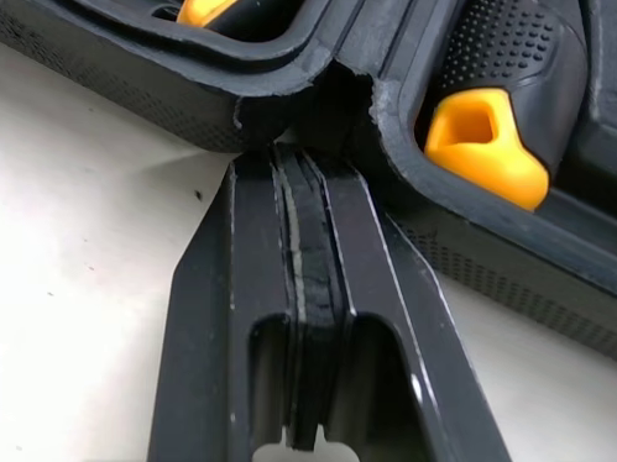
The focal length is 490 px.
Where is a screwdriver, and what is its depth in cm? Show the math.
Position in the image: (511, 82)
Edges: (468, 8), (586, 54)
Size in the image = sqrt((586 - 468)^2 + (54 - 8)^2) = 127 px
Physical size: about 2.3 cm
Distance from the camera = focal length * physical size / size in the image = 490 * 2.3 / 127 = 8.9 cm
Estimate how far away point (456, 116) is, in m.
0.083
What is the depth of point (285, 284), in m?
0.056
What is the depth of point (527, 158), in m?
0.076
